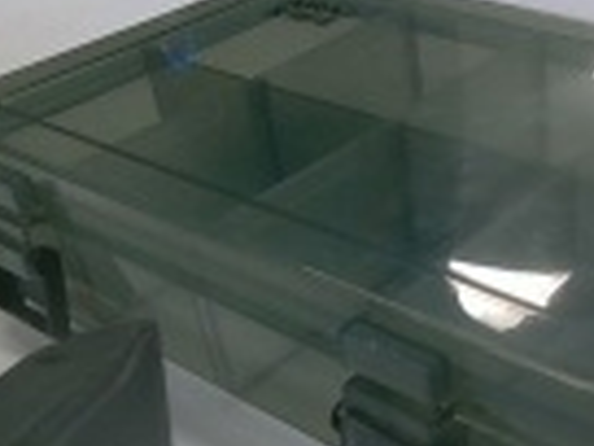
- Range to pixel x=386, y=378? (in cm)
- 15.5 centimetres
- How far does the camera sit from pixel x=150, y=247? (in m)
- 0.202 metres
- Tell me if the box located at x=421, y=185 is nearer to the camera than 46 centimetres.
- yes
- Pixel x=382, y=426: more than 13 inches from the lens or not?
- no
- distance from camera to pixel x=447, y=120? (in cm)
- 23.5 centimetres
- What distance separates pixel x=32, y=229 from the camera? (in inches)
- 9.0 inches
